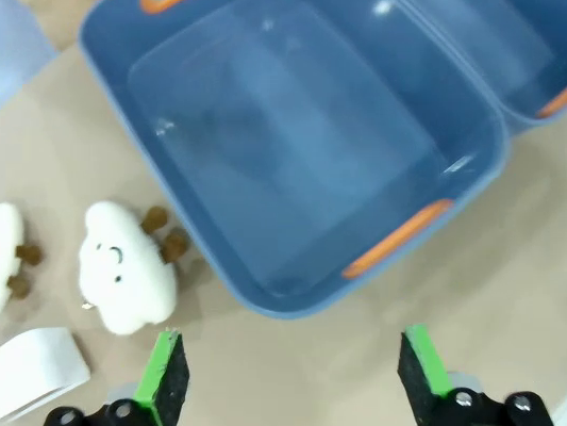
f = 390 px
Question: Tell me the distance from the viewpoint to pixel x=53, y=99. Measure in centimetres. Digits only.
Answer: 33.2

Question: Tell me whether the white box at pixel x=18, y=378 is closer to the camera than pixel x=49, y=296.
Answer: Yes

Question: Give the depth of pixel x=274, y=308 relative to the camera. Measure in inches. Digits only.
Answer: 8.3

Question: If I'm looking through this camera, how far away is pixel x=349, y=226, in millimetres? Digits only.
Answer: 296

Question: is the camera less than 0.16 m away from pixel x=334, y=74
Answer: No

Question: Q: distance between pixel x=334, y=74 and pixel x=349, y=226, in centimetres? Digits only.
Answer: 13.4

